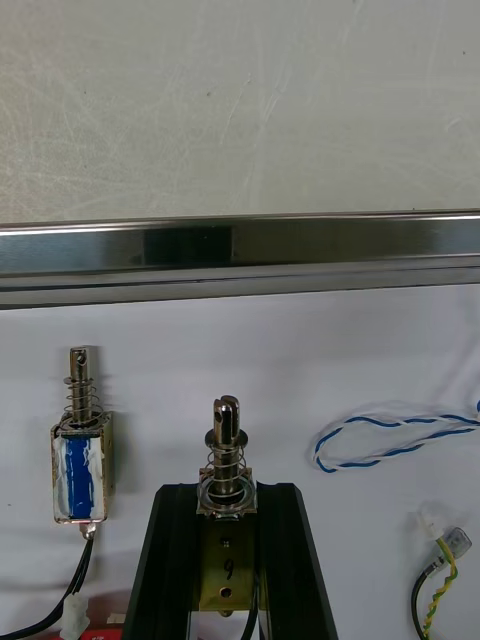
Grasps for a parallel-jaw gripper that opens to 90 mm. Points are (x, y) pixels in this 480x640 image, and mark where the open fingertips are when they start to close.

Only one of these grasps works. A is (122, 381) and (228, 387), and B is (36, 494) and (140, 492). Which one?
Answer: B

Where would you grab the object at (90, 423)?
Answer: [[22, 429], [147, 425]]

